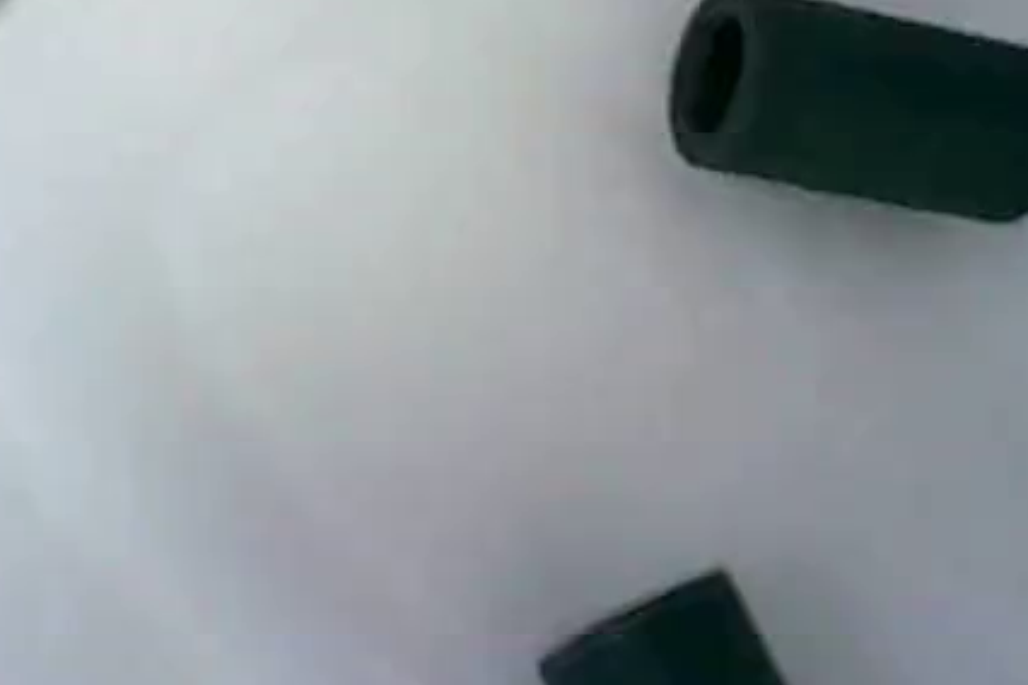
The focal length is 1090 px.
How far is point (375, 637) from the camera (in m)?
0.103
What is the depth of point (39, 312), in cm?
10.0
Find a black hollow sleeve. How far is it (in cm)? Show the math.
Location: (816, 95)
Opposite edges: (853, 193), (888, 18)
Span in pixels = sqrt((888 - 853)^2 + (193 - 18)^2) = 178 px
Real span ≈ 1.8 cm
Distance from the camera = focal length * real span / span in pixels = 1090 * 1.8 / 178 = 11.0 cm
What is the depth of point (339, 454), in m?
0.106
